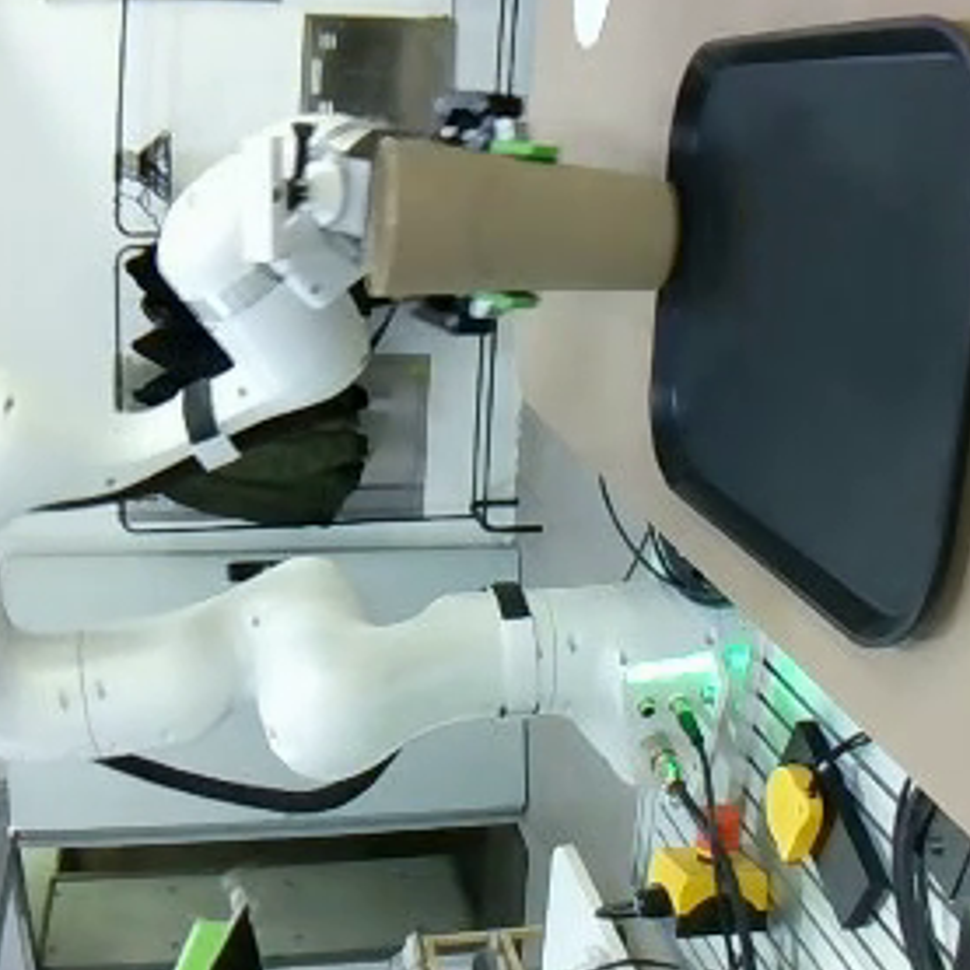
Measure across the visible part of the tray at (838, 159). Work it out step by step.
Real size ≈ 26.6 cm
Opposite edges: (795, 590), (848, 25)
Size in pixels = sqrt((848 - 795)^2 + (590 - 25)^2) = 567 px
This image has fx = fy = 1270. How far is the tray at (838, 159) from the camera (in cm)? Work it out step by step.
Distance from the camera = focal length * real size / size in pixels = 1270 * 26.6 / 567 = 59.6 cm
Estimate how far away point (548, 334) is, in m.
1.062
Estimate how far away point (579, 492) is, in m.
3.947
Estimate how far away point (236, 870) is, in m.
5.314
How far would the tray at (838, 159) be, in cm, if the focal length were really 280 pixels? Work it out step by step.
Distance from the camera = focal length * real size / size in pixels = 280 * 26.6 / 567 = 13.1 cm
